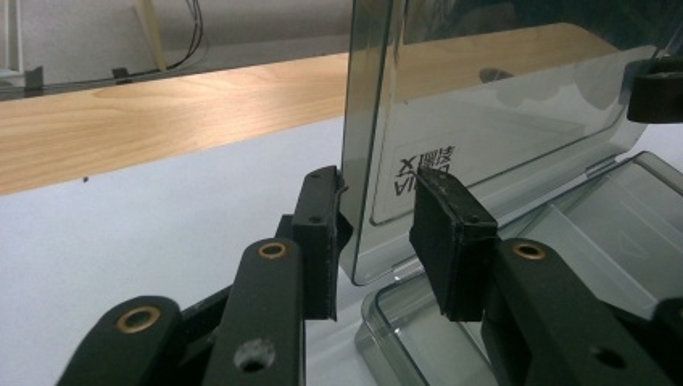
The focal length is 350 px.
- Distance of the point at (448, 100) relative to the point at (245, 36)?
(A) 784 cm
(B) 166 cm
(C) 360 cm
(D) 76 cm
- B
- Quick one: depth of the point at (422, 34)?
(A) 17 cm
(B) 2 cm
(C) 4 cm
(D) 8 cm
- D
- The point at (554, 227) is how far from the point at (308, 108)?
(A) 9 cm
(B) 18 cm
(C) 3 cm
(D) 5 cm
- B
